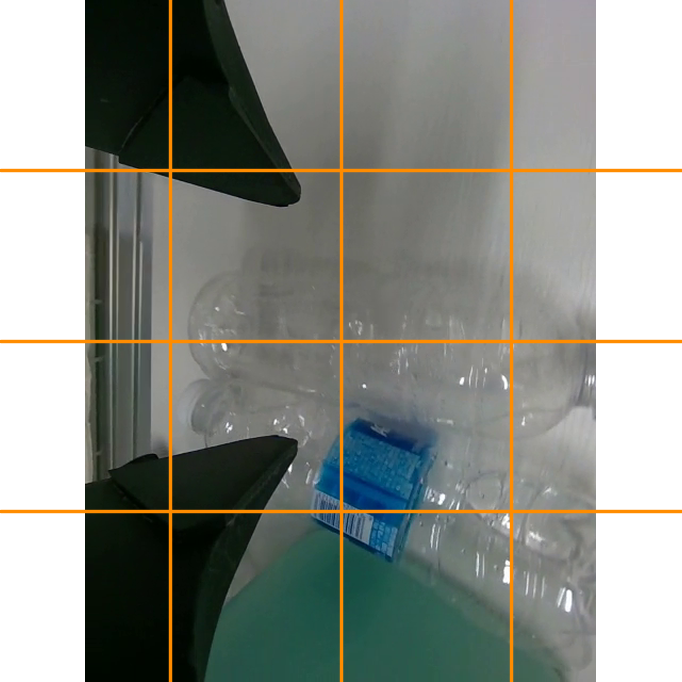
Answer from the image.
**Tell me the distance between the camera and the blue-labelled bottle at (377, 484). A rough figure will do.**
Approx. 8 inches

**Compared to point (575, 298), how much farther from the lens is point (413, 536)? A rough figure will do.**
Approx. 2 inches

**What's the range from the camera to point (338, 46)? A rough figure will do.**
Approx. 9 inches

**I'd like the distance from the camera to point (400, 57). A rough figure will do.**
Approx. 8 inches

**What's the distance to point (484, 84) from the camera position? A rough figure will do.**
Approx. 7 inches

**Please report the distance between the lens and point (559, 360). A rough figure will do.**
Approx. 8 inches

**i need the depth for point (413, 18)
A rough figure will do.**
Approx. 8 inches

